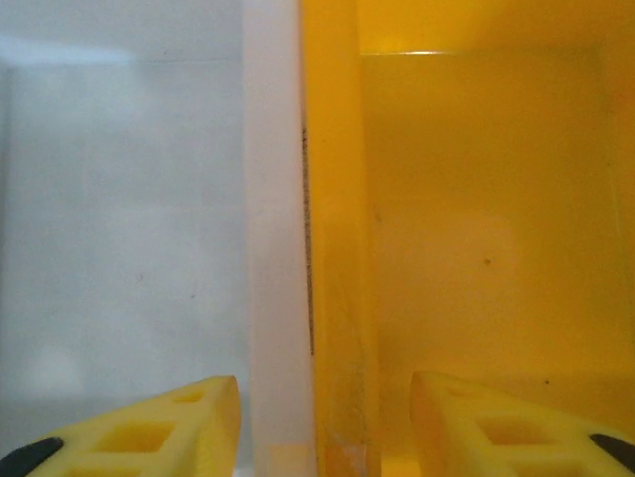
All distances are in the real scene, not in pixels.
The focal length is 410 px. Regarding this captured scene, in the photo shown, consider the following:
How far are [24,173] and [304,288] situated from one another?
0.136m

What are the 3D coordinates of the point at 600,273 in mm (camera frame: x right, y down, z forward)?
(100, 12, 143)

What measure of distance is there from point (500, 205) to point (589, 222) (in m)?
0.032

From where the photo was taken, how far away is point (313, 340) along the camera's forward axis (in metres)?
0.066

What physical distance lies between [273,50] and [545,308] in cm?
12.5

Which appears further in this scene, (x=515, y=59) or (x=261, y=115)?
(x=515, y=59)

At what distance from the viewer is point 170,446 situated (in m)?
0.062

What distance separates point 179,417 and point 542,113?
15.3 cm

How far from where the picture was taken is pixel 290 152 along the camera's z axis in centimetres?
7.1

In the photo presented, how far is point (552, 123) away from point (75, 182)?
0.175 m

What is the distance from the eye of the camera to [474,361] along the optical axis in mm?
139

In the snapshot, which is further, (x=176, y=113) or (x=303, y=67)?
(x=176, y=113)

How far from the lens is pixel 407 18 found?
133mm

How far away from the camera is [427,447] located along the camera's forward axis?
83mm

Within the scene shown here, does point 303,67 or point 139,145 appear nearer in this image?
point 303,67

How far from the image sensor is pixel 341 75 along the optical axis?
0.071 meters

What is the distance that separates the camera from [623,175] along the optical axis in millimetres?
142

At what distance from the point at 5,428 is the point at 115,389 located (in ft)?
0.125

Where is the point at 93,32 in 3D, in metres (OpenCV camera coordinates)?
(-0.073, -0.067, 0.133)

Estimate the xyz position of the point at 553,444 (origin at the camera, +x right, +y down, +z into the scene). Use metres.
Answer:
(0.035, 0.031, 0.061)

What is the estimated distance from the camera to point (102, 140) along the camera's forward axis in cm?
15.0
